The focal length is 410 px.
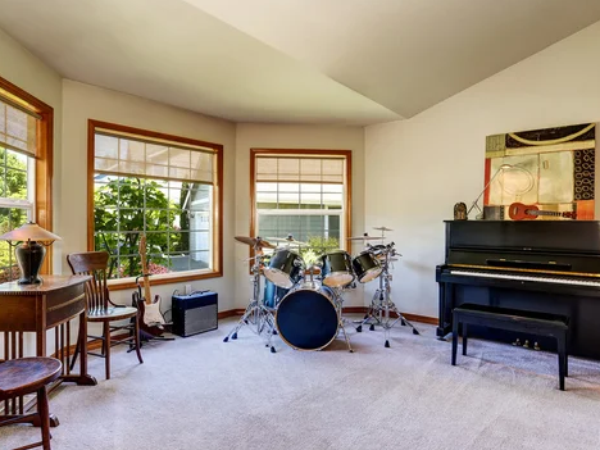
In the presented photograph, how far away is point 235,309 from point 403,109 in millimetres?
3103

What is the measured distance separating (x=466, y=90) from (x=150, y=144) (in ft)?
11.3

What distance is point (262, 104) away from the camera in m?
4.34

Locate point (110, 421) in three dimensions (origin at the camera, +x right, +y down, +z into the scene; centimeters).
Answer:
(-112, 116, 237)

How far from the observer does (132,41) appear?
113 inches

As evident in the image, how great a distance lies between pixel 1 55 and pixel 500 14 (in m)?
3.65

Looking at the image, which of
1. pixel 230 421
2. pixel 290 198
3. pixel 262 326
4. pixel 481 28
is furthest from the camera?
pixel 290 198

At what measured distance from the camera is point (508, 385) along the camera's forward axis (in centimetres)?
308

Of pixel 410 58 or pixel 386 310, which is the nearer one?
pixel 410 58

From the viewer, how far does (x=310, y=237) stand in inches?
195

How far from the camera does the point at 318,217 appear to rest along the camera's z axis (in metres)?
5.32

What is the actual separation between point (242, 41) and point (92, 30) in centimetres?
102

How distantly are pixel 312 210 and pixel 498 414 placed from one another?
3167mm

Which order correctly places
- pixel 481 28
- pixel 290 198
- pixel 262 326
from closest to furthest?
pixel 481 28, pixel 262 326, pixel 290 198

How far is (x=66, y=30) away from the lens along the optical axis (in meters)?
2.66

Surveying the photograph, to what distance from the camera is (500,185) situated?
4.27 meters

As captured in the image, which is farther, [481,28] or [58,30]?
[481,28]

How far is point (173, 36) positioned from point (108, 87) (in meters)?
1.34

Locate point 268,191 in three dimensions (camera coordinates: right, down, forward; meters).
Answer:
(-0.41, -0.42, 5.20)

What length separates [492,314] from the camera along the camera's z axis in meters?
3.37

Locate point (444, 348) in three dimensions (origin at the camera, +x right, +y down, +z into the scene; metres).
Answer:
(1.34, 1.15, 3.94)

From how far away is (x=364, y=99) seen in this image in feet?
13.7
